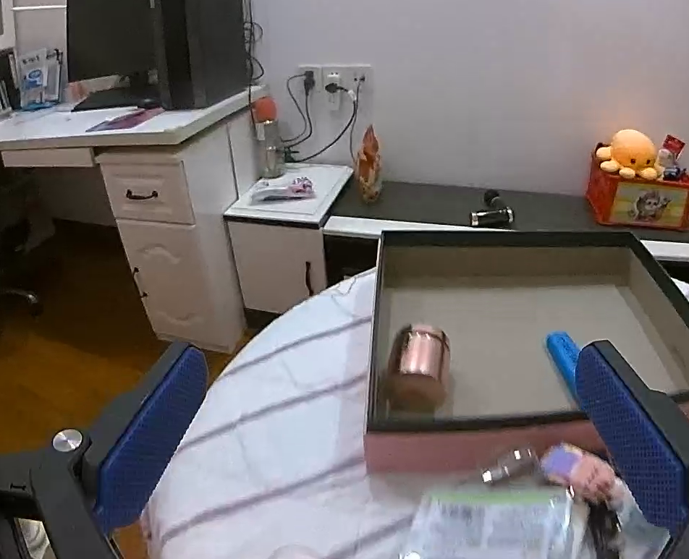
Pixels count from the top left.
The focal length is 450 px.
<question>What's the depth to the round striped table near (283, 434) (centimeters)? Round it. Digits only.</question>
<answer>32</answer>
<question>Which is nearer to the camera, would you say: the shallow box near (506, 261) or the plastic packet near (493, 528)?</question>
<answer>plastic packet</answer>
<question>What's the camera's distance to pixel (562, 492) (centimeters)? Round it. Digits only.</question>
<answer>20</answer>
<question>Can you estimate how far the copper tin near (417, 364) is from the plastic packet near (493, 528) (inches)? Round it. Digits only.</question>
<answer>5</answer>
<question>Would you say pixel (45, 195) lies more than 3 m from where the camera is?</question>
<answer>nope</answer>
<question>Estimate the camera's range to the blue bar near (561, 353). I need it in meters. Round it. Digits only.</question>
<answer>0.34</answer>
